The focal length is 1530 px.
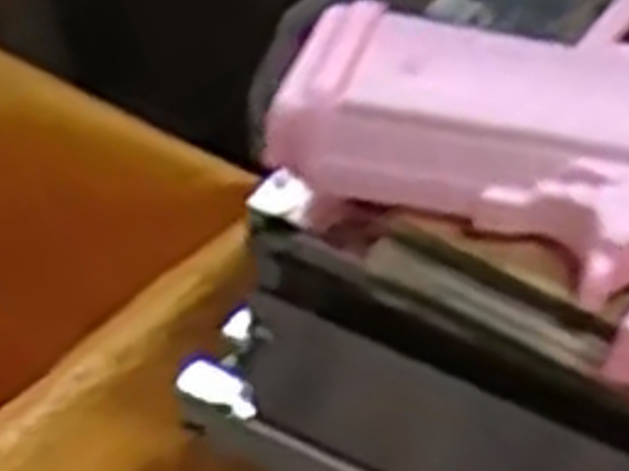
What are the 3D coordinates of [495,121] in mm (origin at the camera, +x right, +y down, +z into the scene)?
(33, -21, 279)

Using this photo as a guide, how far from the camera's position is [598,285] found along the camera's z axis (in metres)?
0.269

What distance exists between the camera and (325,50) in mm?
297

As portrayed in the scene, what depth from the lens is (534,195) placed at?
0.280 metres

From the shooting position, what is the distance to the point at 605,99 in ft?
0.942

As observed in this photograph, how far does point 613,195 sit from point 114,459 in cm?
23.9

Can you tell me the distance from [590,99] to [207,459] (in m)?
0.248

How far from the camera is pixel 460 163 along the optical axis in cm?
28.3

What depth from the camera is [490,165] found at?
283mm

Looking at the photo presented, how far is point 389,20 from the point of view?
30.1 cm

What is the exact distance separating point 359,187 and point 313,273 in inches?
1.19

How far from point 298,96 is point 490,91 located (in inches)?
1.41

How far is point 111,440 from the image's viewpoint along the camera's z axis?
0.470 metres

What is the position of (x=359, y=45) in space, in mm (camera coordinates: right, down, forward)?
(9, -36, 296)

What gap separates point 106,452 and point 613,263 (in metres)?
0.240

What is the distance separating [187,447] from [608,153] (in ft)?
0.792

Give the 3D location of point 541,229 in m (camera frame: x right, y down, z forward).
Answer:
(0.042, -0.001, 0.281)

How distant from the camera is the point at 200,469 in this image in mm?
493
